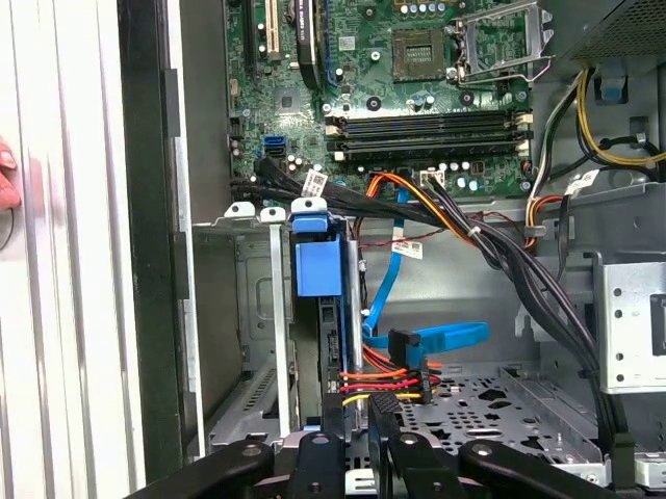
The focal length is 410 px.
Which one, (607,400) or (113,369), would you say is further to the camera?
(113,369)

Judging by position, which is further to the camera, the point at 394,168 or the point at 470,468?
the point at 394,168

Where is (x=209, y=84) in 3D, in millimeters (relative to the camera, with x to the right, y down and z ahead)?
(-85, -120, 290)

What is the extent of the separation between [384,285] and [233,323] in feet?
0.436

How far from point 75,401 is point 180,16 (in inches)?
13.83

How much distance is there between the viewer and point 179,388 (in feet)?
0.629

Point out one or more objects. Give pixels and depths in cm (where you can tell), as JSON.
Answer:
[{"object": "disk", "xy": [317, 268], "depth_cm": 20.1}, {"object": "blue data cable", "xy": [443, 339]}]

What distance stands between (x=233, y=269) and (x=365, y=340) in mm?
144

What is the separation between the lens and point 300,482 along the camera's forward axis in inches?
3.62

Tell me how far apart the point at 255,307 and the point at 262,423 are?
0.456 ft

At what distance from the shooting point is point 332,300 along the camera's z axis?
0.677 feet

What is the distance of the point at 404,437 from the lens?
0.383 feet

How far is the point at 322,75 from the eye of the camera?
319 millimetres

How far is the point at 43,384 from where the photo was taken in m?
0.379

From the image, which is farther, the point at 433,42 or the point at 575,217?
the point at 433,42

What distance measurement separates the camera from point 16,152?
376mm

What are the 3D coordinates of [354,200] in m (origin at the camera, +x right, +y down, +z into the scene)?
(0.016, -0.036, 0.273)

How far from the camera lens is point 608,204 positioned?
23.7 centimetres
